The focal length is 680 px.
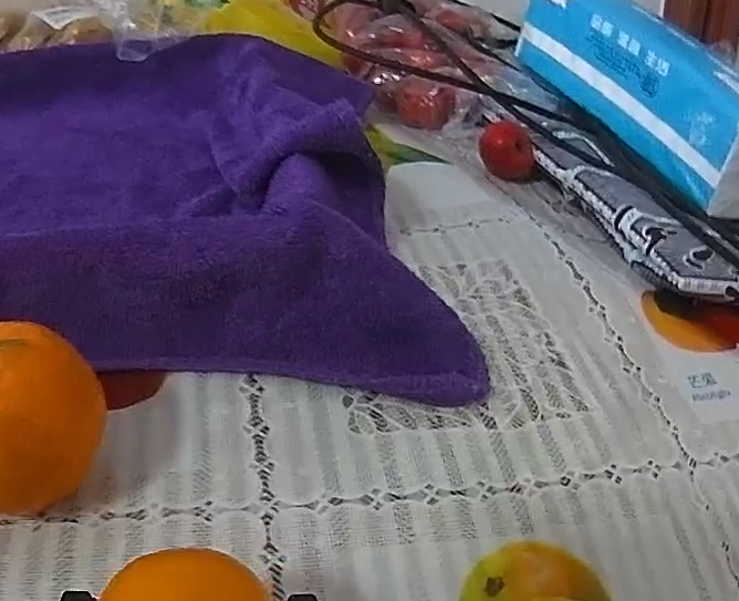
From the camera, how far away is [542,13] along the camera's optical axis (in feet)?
1.169

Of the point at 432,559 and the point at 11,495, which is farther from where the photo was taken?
the point at 432,559

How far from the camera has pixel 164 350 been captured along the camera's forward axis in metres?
0.179

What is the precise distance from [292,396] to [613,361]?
0.106 meters

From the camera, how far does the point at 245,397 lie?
179mm

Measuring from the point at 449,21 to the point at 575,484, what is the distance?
12.26 inches

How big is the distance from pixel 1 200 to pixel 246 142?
0.100 metres

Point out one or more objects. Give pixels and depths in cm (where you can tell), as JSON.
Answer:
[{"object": "tablecloth", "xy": [509, 485], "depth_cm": 16.8}, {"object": "purple towel", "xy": [0, 219]}]

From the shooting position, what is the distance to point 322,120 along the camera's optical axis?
21.5cm

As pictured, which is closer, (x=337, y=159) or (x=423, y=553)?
(x=423, y=553)

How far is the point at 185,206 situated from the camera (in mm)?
245

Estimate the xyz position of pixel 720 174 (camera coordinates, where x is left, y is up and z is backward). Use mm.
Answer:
(-162, 63, -278)

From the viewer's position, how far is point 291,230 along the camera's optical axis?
0.579ft

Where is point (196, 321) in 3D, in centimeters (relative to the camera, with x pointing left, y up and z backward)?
(4.6, -0.5, -17.8)

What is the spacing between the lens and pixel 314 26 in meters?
0.353

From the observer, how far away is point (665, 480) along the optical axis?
0.176 meters

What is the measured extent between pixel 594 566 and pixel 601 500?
21mm

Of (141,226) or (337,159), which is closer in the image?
(141,226)
